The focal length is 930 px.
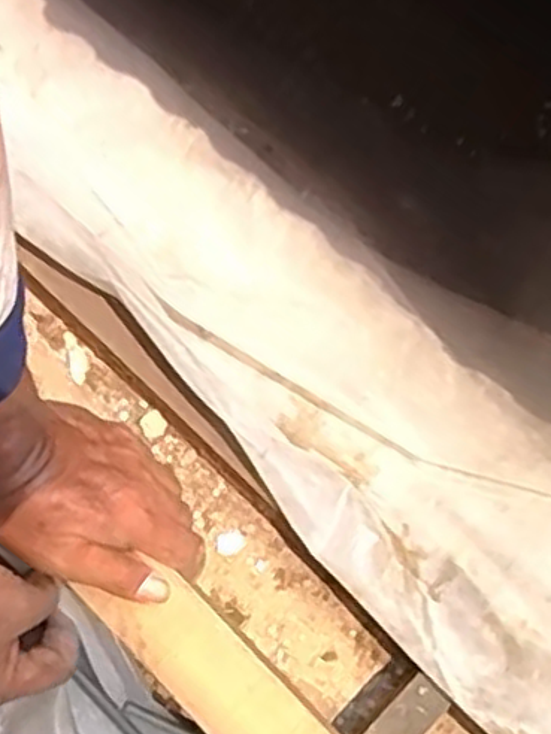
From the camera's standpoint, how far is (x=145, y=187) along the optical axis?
3.095 ft

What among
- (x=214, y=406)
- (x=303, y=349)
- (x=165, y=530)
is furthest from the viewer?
(x=303, y=349)

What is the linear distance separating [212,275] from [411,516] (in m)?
0.299

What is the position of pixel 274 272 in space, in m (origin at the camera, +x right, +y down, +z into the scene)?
(-0.004, -0.089, 0.920)

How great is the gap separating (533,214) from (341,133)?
0.233 metres

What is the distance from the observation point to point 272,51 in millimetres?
1090

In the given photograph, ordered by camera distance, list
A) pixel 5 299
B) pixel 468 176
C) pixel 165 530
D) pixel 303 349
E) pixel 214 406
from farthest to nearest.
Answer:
pixel 468 176 → pixel 303 349 → pixel 214 406 → pixel 165 530 → pixel 5 299

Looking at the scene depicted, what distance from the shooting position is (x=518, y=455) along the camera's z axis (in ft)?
2.743

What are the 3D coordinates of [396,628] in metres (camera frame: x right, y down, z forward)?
(0.101, 0.221, 0.779)

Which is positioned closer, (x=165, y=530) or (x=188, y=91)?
(x=165, y=530)

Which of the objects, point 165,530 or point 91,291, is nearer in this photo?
point 165,530

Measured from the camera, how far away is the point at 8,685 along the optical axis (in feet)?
1.592

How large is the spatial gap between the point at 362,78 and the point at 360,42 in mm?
43

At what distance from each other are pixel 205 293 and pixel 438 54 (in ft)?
1.302

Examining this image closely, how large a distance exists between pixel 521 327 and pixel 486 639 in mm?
298

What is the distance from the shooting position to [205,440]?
2.759 ft

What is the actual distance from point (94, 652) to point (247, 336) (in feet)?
1.327

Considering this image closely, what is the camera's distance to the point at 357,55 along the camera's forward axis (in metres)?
1.081

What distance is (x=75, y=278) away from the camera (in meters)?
0.848

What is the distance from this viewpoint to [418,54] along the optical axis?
1.081 meters

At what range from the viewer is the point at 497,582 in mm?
815

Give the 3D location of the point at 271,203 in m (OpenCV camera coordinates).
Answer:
(-0.007, -0.157, 0.933)

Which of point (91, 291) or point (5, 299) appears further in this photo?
point (91, 291)
